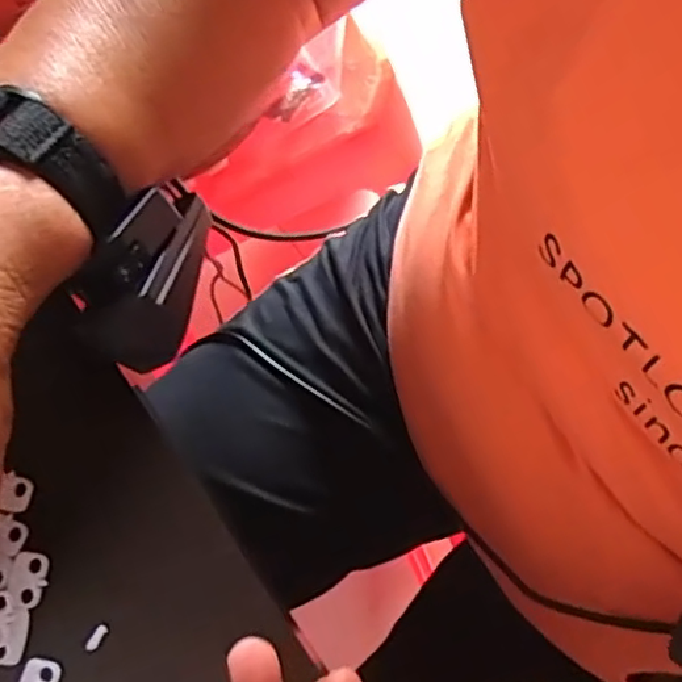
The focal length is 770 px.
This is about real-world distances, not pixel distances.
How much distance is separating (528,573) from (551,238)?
0.545 feet

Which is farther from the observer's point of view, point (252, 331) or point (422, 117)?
point (422, 117)

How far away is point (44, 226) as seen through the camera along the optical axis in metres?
0.234

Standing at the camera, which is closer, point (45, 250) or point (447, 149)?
point (45, 250)

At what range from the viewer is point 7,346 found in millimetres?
227

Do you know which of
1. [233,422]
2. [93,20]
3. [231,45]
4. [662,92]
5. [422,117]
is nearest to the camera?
[662,92]

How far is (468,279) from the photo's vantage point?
318 millimetres

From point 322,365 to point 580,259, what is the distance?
227 mm

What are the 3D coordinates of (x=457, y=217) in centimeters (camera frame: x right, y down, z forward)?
(5.2, -5.4, 33.8)

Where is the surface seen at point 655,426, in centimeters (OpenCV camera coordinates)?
(9.3, 2.5, 22.4)

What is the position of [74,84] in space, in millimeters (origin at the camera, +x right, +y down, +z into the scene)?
(-84, -81, 251)

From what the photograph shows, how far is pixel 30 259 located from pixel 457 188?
0.187 meters

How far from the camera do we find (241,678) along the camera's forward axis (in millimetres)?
225

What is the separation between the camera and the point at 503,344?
291mm

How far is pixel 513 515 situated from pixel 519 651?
0.176 m

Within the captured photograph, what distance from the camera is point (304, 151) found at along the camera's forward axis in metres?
0.636

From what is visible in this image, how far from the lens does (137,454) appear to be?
356mm

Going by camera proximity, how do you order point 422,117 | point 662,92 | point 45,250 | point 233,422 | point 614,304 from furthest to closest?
point 422,117, point 233,422, point 45,250, point 614,304, point 662,92

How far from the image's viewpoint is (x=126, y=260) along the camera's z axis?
10.18 inches

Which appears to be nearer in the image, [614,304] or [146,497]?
[614,304]

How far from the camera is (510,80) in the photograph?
222 millimetres

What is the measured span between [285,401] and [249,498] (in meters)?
0.054

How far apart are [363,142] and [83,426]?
0.391m
